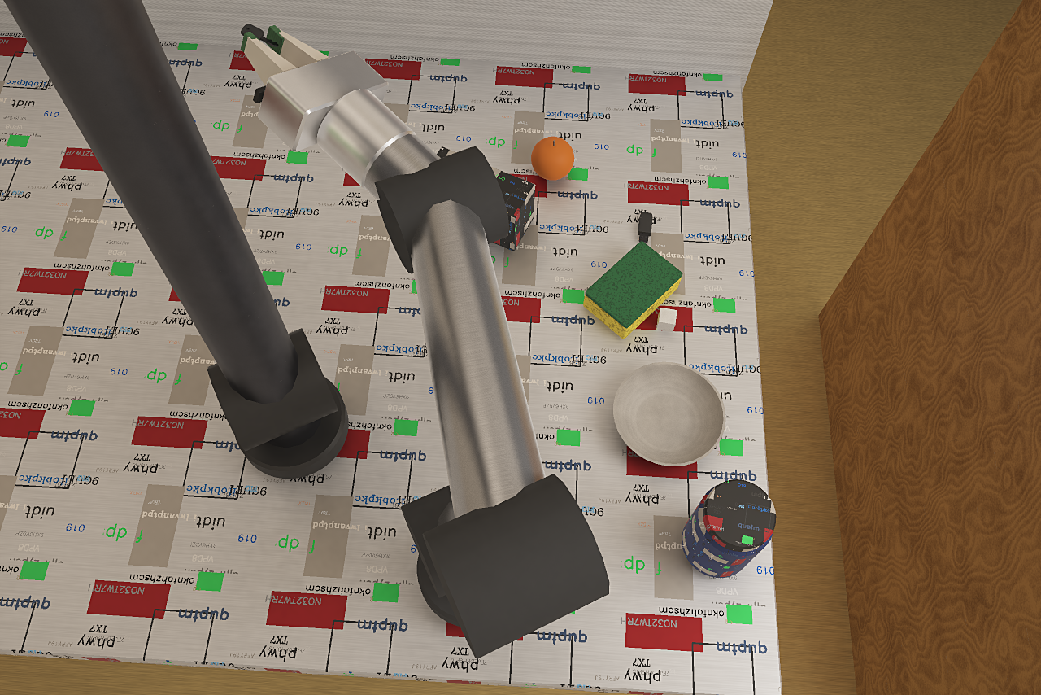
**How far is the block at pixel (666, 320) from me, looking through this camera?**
1182 mm

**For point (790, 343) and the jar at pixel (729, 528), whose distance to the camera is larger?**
point (790, 343)

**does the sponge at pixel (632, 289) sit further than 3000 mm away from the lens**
nope

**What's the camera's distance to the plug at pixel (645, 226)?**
1259 mm

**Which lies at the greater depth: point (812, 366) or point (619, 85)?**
point (812, 366)

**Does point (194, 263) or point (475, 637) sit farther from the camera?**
point (194, 263)

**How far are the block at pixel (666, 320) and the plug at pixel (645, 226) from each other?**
152 mm

